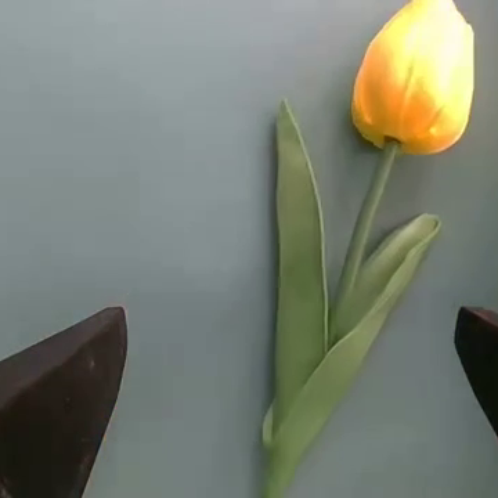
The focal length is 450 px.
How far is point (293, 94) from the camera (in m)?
0.152
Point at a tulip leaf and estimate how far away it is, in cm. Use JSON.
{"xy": [300, 324], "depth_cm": 14.6}
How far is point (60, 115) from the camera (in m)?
0.127
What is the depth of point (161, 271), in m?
0.136
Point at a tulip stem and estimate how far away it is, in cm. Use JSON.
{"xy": [393, 147], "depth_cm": 15.5}
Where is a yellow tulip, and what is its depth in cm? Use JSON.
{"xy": [414, 82], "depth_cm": 13.9}
